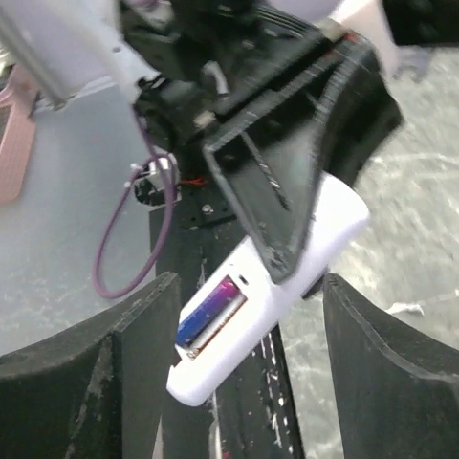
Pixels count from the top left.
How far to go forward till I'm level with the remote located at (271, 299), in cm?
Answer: ~2.2 cm
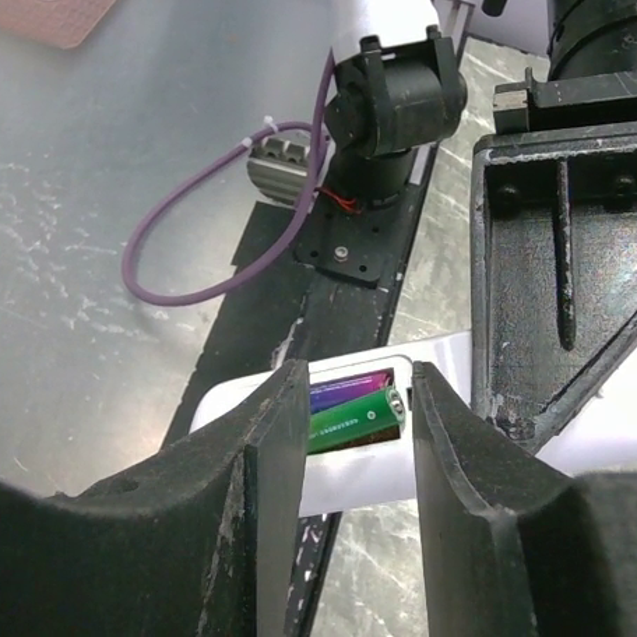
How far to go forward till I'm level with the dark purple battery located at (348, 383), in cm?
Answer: ~1.0 cm
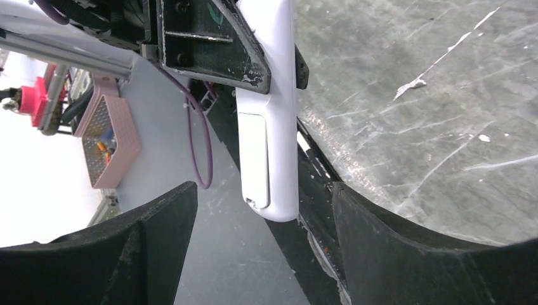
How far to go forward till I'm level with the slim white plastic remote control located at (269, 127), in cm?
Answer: ~3.2 cm
